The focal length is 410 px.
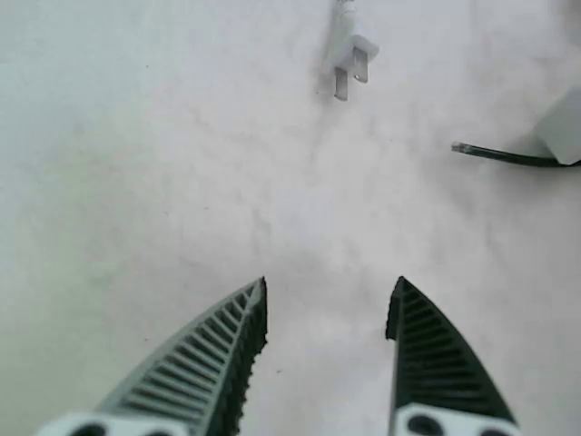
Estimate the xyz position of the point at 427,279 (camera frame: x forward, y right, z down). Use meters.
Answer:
(0.159, 0.053, 0.024)

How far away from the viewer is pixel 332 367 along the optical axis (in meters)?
0.160

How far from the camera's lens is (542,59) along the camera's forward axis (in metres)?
0.165

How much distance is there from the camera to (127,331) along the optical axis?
177mm

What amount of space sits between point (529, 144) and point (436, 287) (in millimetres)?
67

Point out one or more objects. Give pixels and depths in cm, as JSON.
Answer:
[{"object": "loose two-prong plug", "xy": [351, 57], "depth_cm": 16.2}]

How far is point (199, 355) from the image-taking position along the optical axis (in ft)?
0.309

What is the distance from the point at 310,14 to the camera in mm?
186

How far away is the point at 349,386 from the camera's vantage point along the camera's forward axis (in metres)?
0.158

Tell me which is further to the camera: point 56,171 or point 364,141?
point 56,171

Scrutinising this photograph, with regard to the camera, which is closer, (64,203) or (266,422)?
(266,422)

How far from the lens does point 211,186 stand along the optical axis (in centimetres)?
18.1

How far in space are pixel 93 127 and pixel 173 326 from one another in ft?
0.335

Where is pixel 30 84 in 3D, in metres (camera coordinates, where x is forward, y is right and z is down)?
(0.207, -0.132, -0.067)

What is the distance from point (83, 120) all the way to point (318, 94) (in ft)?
0.372

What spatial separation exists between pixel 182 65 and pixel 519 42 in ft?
0.481

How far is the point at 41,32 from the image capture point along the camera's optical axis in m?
0.211

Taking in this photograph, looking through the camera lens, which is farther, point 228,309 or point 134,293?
point 134,293
